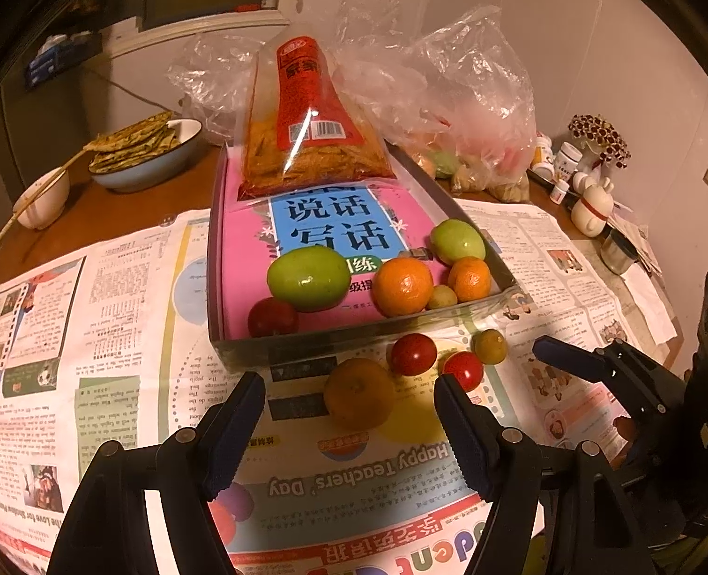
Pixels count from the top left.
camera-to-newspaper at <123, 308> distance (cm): 18.4
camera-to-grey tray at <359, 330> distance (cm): 16.8
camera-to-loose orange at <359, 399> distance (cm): 14.2
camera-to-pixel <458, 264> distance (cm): 20.7
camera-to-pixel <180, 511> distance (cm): 4.1
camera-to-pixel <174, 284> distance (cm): 20.7
